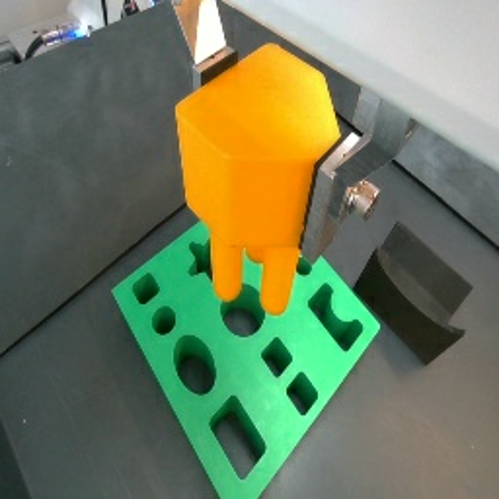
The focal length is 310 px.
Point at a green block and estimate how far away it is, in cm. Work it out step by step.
Position in the image: (232, 371)
Opposite edges: (170, 404), (336, 274)
Size in the image = √((336 - 170)² + (404 - 274)²) = 211 px
Actual size ≈ 22.7 cm
Distance = focal length × actual size / size in the image = 310 × 22.7 / 211 = 33.4 cm
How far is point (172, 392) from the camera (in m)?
0.309
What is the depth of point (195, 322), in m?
0.345
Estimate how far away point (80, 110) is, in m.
0.379
